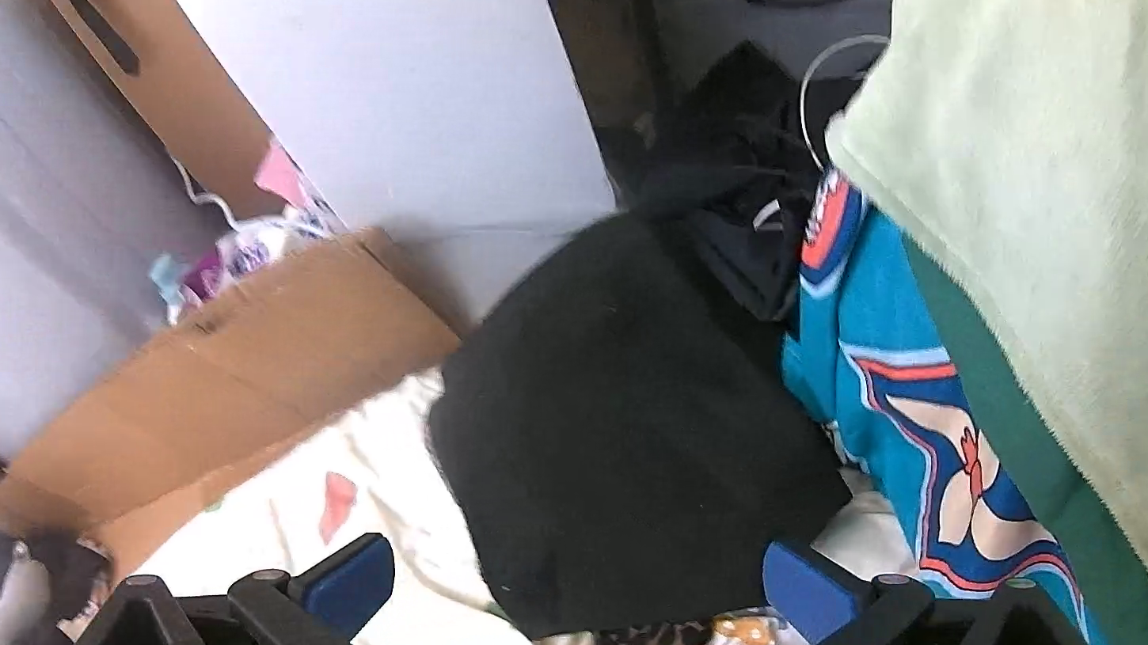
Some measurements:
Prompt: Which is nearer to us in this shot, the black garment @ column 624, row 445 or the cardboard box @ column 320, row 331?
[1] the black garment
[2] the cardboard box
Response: [1] the black garment

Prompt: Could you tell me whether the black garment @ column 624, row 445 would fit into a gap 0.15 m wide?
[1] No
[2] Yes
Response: [1] No

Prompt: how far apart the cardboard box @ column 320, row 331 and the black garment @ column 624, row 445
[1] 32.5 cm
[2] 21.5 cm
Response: [1] 32.5 cm

